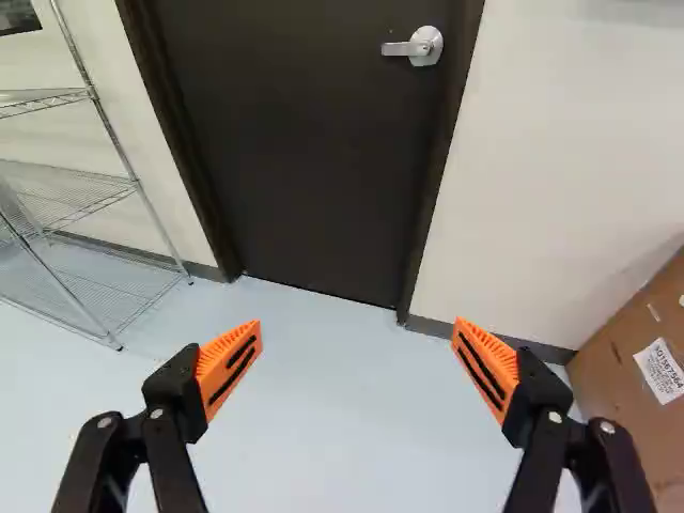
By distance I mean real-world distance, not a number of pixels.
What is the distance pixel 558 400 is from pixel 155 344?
1325 mm

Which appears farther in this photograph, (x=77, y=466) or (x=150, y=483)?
(x=150, y=483)

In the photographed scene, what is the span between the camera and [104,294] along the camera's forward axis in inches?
48.48

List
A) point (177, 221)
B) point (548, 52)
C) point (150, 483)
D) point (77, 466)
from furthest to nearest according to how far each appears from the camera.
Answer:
1. point (177, 221)
2. point (150, 483)
3. point (548, 52)
4. point (77, 466)

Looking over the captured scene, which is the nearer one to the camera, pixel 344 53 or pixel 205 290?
pixel 344 53

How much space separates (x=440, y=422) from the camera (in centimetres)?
84.0

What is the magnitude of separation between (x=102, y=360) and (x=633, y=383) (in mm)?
1793

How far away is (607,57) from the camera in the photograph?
1.506 ft

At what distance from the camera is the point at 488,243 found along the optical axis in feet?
2.541

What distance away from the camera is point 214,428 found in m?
0.824

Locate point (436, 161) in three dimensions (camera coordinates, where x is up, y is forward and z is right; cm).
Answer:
(28.1, 67.4, 23.0)

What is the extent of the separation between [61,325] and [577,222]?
6.435ft

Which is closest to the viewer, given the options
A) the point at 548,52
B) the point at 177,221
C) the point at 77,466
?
the point at 77,466

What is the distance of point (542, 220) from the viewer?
68.5cm

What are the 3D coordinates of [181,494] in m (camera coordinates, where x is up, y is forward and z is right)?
(-0.071, 0.076, -0.053)

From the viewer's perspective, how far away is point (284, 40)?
65.9cm

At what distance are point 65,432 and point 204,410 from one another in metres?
1.200

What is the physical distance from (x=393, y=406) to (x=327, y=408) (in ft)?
0.753

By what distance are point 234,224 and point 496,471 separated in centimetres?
131.3

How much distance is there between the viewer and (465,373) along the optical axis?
3.167ft

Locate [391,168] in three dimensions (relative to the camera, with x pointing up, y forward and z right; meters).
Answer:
(0.311, 0.796, 0.130)

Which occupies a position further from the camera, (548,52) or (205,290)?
(205,290)

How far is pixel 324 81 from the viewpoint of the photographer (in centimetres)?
69.8
